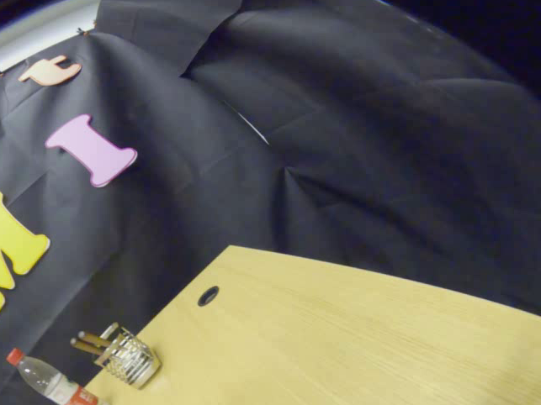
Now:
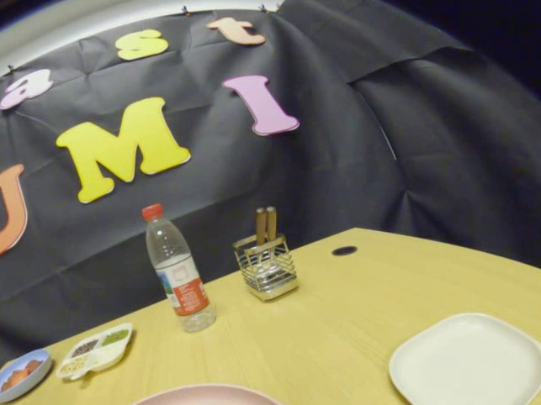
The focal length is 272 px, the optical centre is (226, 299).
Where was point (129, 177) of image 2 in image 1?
[10, 284]
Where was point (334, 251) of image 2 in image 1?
[200, 298]
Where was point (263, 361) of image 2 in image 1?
out of view
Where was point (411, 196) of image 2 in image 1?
[292, 171]
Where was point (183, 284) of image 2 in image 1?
[67, 401]
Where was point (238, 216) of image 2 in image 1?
[116, 282]
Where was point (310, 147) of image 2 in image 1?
[164, 169]
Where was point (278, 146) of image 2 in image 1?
[128, 186]
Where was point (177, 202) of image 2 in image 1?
[60, 290]
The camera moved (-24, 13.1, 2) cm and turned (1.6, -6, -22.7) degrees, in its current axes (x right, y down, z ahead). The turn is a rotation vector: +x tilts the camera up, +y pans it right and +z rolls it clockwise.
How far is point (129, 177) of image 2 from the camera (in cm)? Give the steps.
In image 1: (10, 284)
Lens distortion: too large to triangulate
Depth by eye: about 69.4 cm
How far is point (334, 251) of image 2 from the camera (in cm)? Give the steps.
In image 1: (200, 298)
Lens distortion: too large to triangulate
Depth by eye: about 56.2 cm
